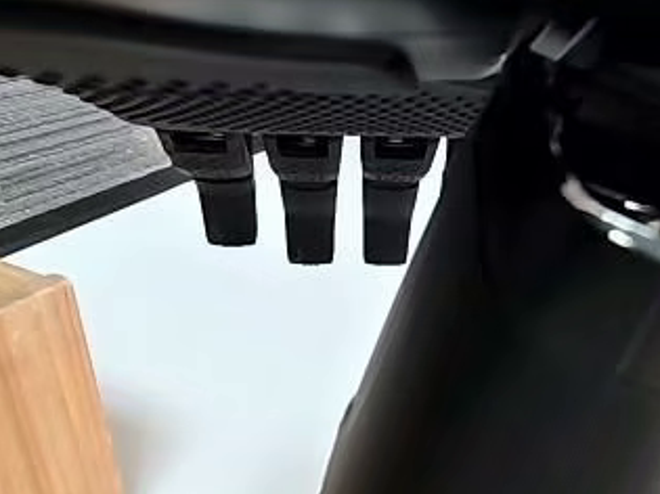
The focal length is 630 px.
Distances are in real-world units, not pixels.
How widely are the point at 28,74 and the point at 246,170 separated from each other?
9.2cm

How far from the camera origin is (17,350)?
28.0 cm

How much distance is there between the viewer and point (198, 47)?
57mm

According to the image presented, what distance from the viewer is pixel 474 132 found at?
55 mm

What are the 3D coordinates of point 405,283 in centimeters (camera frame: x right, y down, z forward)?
(0.7, 0.4, 6.0)

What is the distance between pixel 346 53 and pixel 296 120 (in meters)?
0.034

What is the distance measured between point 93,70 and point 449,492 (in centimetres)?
5.1

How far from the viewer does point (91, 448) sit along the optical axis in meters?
0.312

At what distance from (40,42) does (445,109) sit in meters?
0.044

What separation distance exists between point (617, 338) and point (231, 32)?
0.131ft

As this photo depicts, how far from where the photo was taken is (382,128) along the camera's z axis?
3.57 inches

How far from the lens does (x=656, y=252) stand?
44 millimetres

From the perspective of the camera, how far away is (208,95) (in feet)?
0.241

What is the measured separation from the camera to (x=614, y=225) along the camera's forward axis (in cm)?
4.4

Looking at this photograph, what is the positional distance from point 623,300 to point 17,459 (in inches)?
11.93

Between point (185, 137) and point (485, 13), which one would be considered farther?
point (185, 137)

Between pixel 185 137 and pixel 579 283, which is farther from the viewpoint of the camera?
pixel 185 137

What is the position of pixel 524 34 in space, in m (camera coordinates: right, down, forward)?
(0.017, -0.018, 0.054)

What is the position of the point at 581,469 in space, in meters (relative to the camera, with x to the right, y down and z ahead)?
(0.020, 0.018, 0.050)

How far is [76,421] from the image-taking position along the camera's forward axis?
305 mm
